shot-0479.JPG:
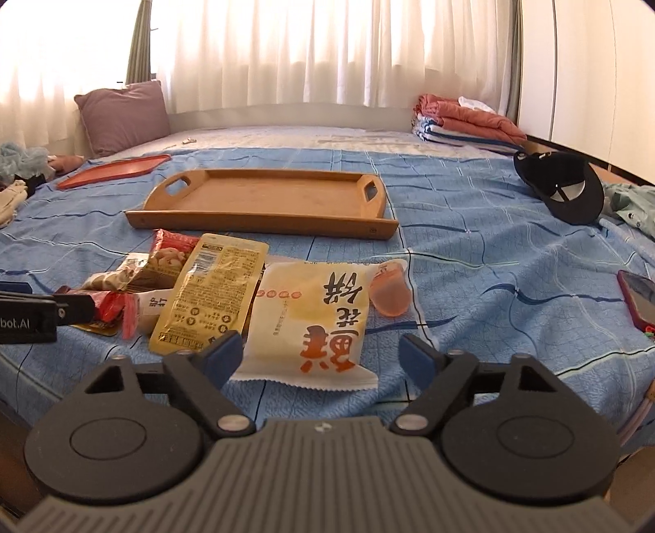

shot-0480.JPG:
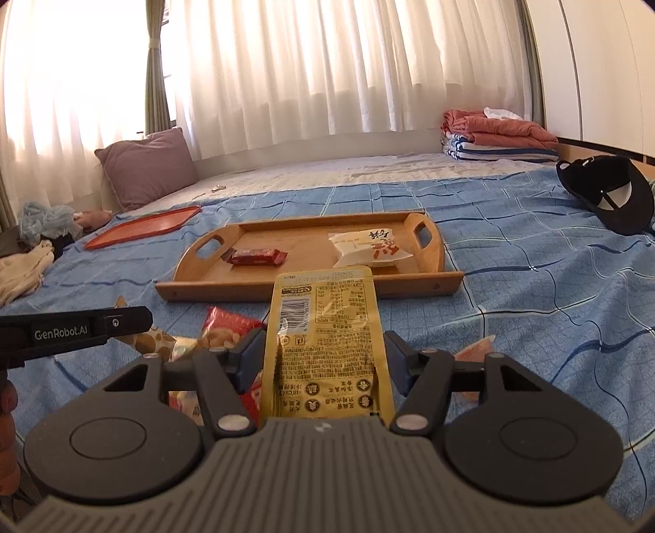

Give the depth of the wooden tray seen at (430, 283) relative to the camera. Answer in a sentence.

The wooden tray seen at (430, 283) is at a depth of 31 cm.

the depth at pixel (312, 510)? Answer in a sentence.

The distance from the camera to pixel (312, 510) is 3 cm.

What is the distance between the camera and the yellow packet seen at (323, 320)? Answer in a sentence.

The camera sees the yellow packet seen at (323, 320) at a depth of 14 cm.

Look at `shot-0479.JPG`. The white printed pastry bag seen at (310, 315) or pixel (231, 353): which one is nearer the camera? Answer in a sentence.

In the depth comparison of the white printed pastry bag seen at (310, 315) and pixel (231, 353), the closer one is pixel (231, 353).

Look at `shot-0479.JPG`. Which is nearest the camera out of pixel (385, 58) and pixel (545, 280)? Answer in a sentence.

Comparing pixel (385, 58) with pixel (545, 280), the nearer to the camera is pixel (545, 280).

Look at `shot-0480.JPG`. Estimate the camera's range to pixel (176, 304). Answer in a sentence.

Measured from the camera, pixel (176, 304) is 36 cm away.

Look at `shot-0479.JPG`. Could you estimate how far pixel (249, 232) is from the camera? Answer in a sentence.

Pixel (249, 232) appears at a camera distance of 38 cm.

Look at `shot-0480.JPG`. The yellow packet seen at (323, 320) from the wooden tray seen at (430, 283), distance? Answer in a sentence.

Measured in 3D, the distance from the yellow packet seen at (323, 320) to the wooden tray seen at (430, 283) is 20 cm.

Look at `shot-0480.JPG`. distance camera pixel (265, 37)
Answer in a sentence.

The range from the camera to pixel (265, 37) is 141 cm.

